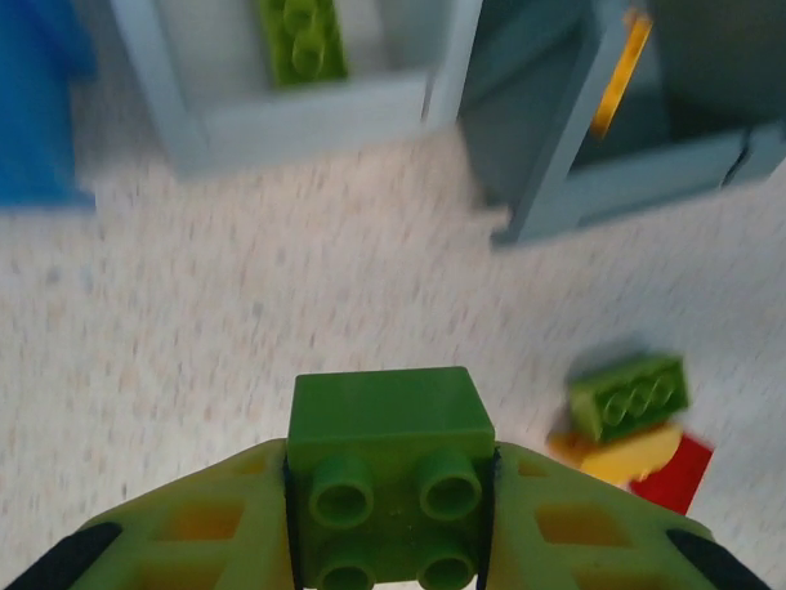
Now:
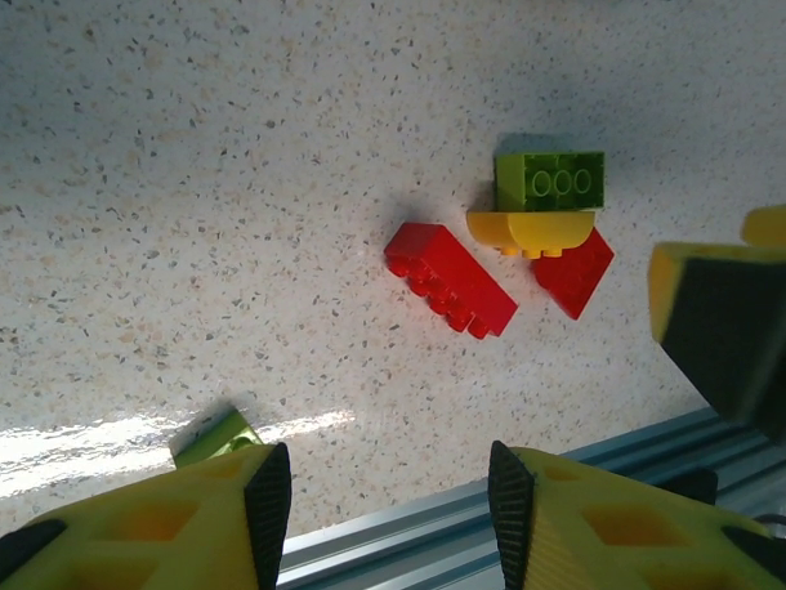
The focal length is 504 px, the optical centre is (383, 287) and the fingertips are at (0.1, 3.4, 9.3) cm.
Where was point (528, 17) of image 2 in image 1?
[578, 242]
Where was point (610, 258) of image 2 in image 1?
[709, 456]
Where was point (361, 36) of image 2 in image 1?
[419, 325]
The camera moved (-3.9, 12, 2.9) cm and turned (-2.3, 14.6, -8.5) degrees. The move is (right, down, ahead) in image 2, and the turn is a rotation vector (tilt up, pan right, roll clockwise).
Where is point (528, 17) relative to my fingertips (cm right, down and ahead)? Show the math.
Match in image 1: (578, 242)
Lens distortion: small
Without the rotation = (578, 242) rotated by (2.3, -14.6, 8.5) degrees = (447, 243)
Shift in y = 243 − 17 = 226 px
Pixels from centre = 243 − 287 = -44 px
Depth = (focal length × move down − pixels from centre × move ahead) ÷ shift = (504 × 12 − (-44) × 2.9) ÷ 226 = (6048 − (-127.6)) ÷ 226 = 6175.6 ÷ 226 = 27.3 cm
Right of the camera ≈ 8.0 cm
Down from the camera ≈ -14.8 cm
From the fingertips = (right, down, depth) − fingertips = (8.0, -14.8, 27.3) − (0.1, 3.4, 9.3) = (7.9, -18.2, 18.0) cm
Between the fingers? no
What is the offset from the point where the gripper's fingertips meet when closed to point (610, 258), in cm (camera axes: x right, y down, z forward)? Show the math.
Match in image 1: (709, 456)
Lens distortion: small
Without the rotation = (709, 456) rotated by (2.3, -14.6, 8.5) degrees = (525, 448)
Shift in y = 448 − 258 = 190 px
Pixels from centre = 448 − 287 = 161 px
Depth = (focal length × move down − pixels from centre × move ahead) ÷ shift = (504 × 12 − 161 × 2.9) ÷ 190 = (6048 − 466.9) ÷ 190 = 5581.1 ÷ 190 = 29.4 cm
Right of the camera = (x − centre x) × depth ÷ focal length = (610 − 383) × 29.4 ÷ 504 = 13.2 cm
Down from the camera = (y − centre y) × depth ÷ focal length = (258 − 287) × 29.4 ÷ 504 = -1.7 cm
From the fingertips = (right, down, depth) − fingertips = (13.2, -1.7, 29.4) − (0.1, 3.4, 9.3) = (13.1, -5.1, 20.1) cm
Between the fingers? no
